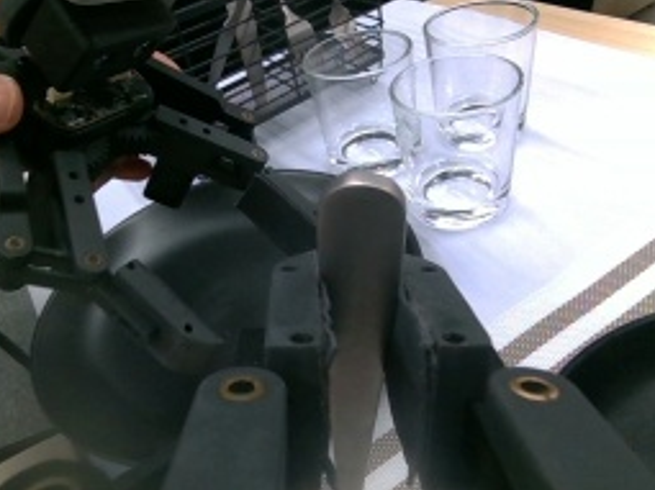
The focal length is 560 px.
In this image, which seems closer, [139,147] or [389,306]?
[389,306]

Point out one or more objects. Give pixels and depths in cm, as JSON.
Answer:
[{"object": "fork", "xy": [360, 306], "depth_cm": 9.6}]

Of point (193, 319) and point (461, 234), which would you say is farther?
point (461, 234)

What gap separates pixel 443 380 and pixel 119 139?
0.174 meters

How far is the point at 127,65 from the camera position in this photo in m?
0.195

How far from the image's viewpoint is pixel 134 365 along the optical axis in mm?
293

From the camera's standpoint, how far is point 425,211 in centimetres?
35.9

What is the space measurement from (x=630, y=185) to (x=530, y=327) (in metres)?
0.132

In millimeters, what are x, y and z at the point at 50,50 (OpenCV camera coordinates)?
(-86, -60, 171)

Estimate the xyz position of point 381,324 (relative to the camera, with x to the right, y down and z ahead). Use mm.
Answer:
(9, 14, 98)

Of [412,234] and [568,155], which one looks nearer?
[412,234]

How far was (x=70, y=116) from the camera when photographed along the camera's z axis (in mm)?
187

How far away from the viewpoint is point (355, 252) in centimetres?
9.2

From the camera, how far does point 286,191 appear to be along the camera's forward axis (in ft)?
0.748

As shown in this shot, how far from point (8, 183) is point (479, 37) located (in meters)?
0.350

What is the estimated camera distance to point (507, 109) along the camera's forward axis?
300 millimetres

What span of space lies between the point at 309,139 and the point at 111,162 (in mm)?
259

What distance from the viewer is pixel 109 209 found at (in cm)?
44.6
